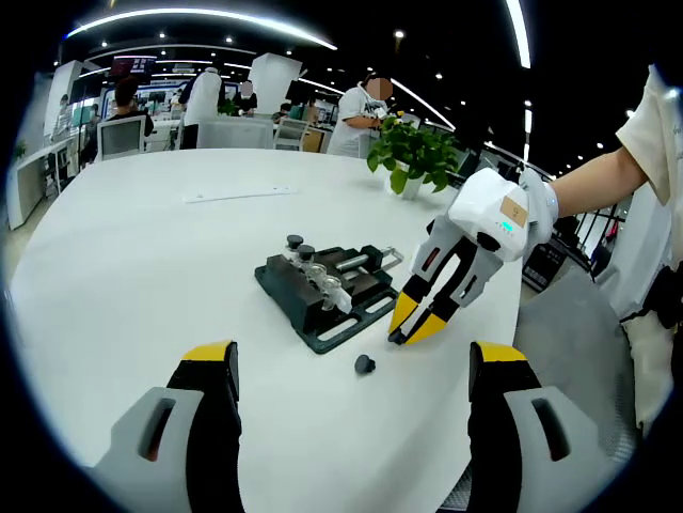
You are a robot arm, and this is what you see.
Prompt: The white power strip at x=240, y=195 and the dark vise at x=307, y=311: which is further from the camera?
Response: The white power strip, I'd say.

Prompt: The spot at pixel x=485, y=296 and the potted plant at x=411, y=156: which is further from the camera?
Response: The potted plant at x=411, y=156, I'd say.

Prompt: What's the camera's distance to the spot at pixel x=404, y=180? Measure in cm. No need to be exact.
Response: It's about 72 cm away.

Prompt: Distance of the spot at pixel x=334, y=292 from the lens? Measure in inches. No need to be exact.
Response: The depth is 8 in.

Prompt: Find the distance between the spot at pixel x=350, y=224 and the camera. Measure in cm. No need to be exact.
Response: Close to 47 cm.

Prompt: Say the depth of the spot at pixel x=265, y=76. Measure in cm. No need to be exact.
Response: That's 374 cm.

